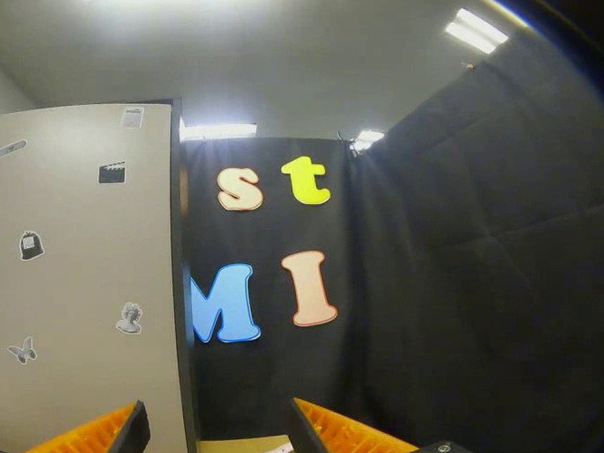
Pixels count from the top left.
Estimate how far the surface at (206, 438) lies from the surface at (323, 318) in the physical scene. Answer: Somewhere around 600 mm.
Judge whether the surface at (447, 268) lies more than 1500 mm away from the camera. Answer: No.
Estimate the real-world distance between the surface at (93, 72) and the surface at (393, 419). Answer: About 2950 mm, straight-line.
